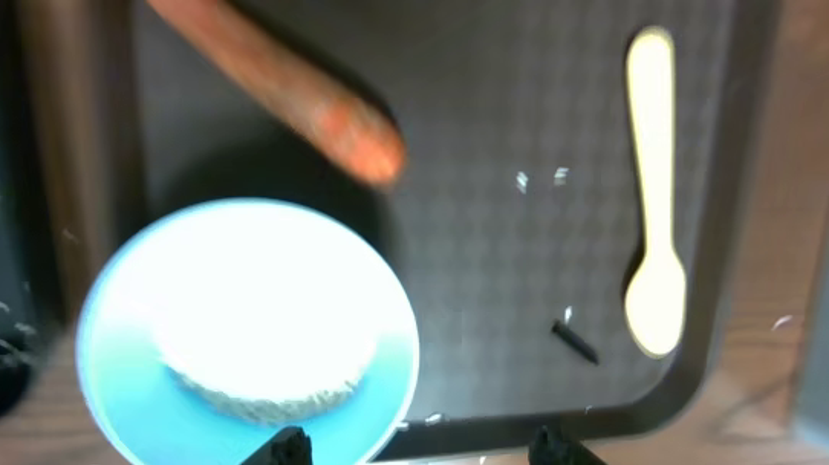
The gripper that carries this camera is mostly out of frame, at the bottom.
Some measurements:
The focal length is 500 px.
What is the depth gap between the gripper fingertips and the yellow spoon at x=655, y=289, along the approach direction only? 0.161 m
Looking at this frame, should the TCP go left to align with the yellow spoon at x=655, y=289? nope
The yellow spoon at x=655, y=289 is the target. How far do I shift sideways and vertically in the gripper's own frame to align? right: 0.126 m, down: 0.049 m
